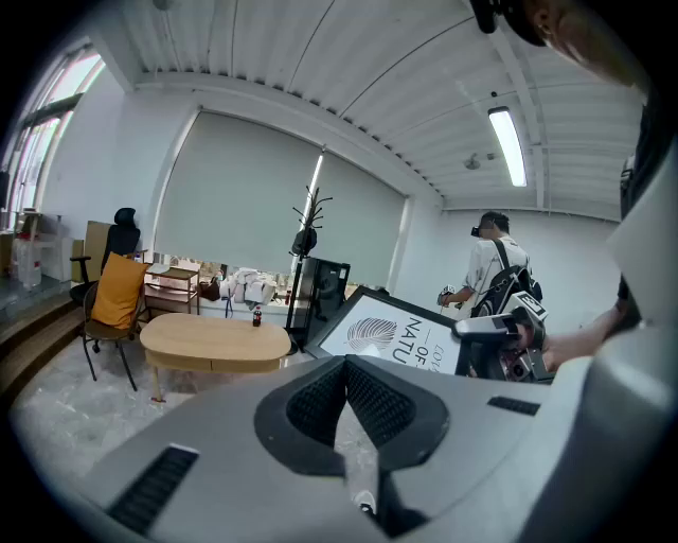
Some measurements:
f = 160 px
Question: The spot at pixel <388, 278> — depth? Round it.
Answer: 287cm

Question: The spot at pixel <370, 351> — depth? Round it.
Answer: 19cm

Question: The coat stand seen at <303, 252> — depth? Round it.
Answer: 156cm

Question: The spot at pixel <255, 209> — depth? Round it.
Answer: 170cm

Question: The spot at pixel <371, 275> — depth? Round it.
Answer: 266cm

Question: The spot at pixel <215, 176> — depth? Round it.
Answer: 139cm

